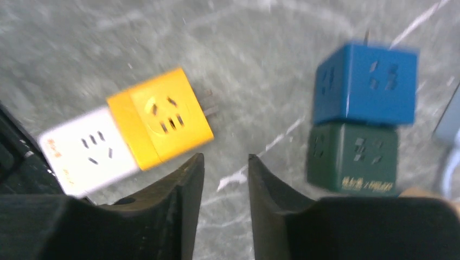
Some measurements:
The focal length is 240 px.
After rotating this photo by 360 degrees, is the white plug at x=87, y=151 to the left or right of the yellow cube plug at x=157, y=112?
=> Left
Which appears later when sweeping across the photo from right to left, the white plug at x=87, y=151 or the yellow cube plug at x=157, y=112?
=> The white plug
